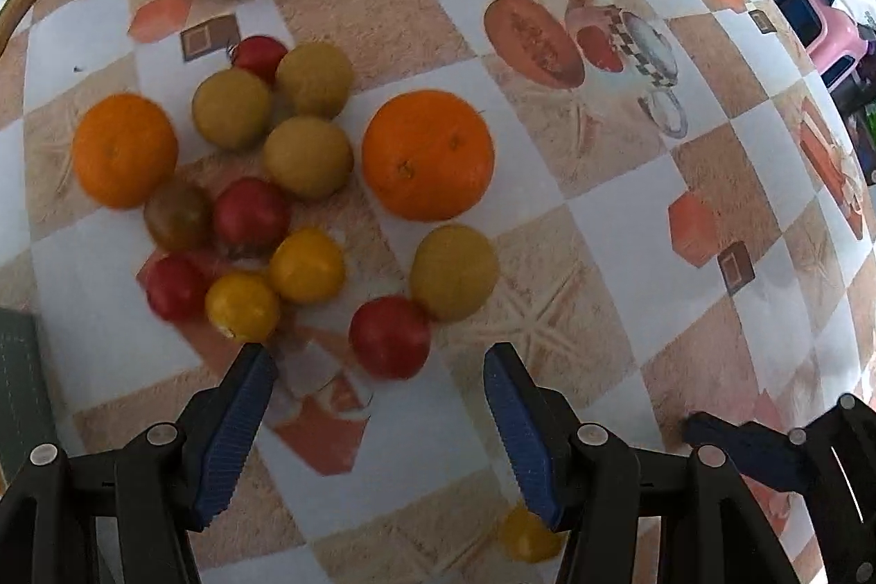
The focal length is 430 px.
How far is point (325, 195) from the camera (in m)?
0.127
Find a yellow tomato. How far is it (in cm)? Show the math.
Position in the image: (305, 264)
Edges: (281, 296), (335, 242)
Size in the image = √((335 − 281)² + (296 − 242)²) = 76 px
Actual size ≈ 2.1 cm
Depth = focal length × actual size ÷ size in the image = 430 × 2.1 ÷ 76 = 11.9 cm
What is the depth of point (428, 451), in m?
0.119
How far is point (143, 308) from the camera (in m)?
0.124
